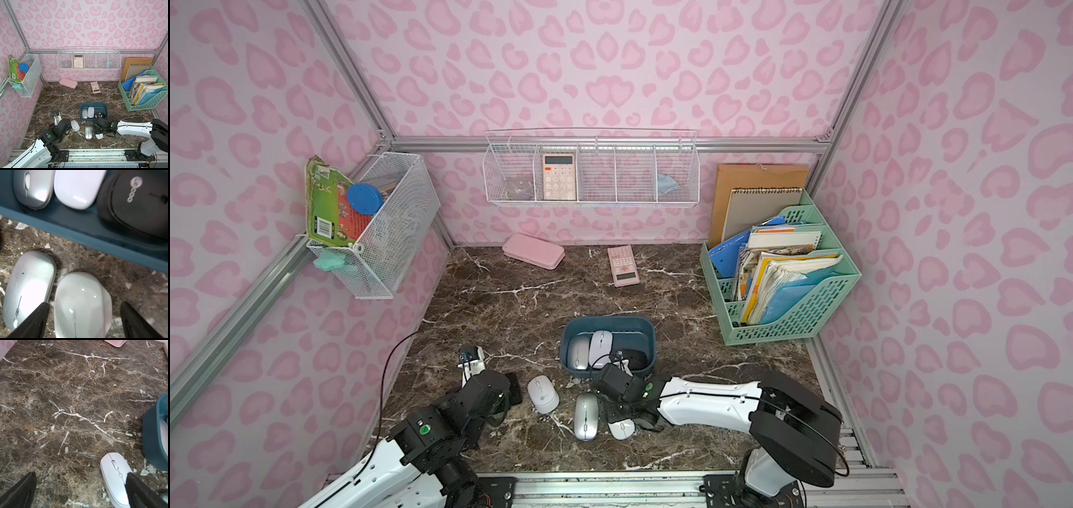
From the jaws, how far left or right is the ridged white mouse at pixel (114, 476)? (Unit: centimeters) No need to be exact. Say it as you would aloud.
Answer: right by six centimetres
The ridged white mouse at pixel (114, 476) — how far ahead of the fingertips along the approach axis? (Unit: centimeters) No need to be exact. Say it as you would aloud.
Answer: five centimetres
